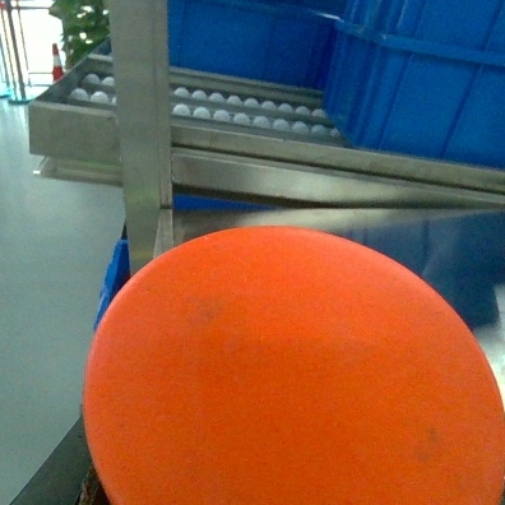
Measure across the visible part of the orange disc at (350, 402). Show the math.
Actual size ≈ 5.3 cm
Endpoints: (84, 402), (501, 402)
Size in the image = 501 - 84 = 417 px
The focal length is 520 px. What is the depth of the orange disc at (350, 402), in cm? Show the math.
Distance from the camera = focal length · actual size / size in the image = 520 · 5.3 / 417 = 6.6 cm
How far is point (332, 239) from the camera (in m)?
0.07
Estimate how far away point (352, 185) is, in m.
0.72
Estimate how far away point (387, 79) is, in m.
0.73
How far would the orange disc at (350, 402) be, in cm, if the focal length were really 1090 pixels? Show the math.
Distance from the camera = focal length · actual size / size in the image = 1090 · 5.3 / 417 = 13.9 cm
